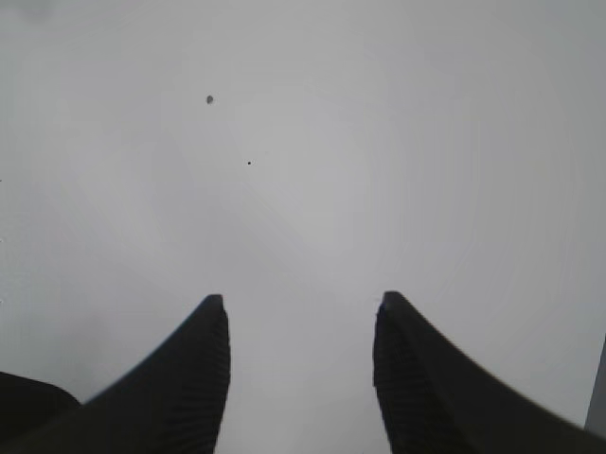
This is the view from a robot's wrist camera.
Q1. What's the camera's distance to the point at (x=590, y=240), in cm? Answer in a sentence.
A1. The point at (x=590, y=240) has a depth from the camera of 43.4 centimetres.

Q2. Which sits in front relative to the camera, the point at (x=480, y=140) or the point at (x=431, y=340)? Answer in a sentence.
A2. Comparing how far the point at (x=480, y=140) and the point at (x=431, y=340) are from the camera, the nearer is the point at (x=431, y=340).

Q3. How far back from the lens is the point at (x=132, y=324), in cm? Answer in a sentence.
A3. The camera depth at the point at (x=132, y=324) is 34.4 centimetres.

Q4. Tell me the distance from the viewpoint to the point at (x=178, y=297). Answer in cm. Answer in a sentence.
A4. From where the picture was taken, the point at (x=178, y=297) is about 35.2 centimetres away.

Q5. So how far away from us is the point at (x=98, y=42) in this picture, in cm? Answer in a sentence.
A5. By my estimate, the point at (x=98, y=42) is 35.2 centimetres from the camera.

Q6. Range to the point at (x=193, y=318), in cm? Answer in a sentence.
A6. The point at (x=193, y=318) has a depth from the camera of 10.1 centimetres.

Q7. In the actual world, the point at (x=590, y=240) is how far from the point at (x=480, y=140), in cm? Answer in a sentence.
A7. The point at (x=480, y=140) lies at a distance from the point at (x=590, y=240) of about 14.2 centimetres.

